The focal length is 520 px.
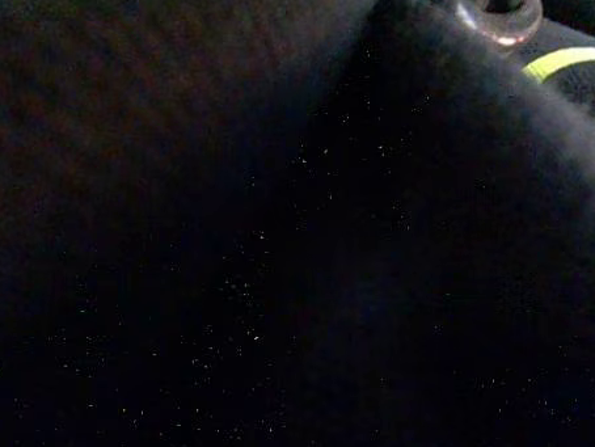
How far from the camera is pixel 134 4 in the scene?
0.213 ft

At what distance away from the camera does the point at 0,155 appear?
55 mm

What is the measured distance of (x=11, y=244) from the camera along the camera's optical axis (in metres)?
0.06

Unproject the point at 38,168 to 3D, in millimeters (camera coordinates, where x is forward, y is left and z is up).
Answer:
(57, 29, 6)

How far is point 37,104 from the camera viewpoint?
2.27 inches

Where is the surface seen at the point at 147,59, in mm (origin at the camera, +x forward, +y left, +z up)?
(66, 19, 20)

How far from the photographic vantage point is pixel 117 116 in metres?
0.06

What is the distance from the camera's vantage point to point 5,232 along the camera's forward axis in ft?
0.18

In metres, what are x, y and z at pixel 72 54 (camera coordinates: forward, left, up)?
(0.059, 0.025, 0.019)

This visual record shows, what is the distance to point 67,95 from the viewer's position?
5.9cm

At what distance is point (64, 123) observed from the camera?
5.9 cm

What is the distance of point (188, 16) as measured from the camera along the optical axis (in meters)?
0.07
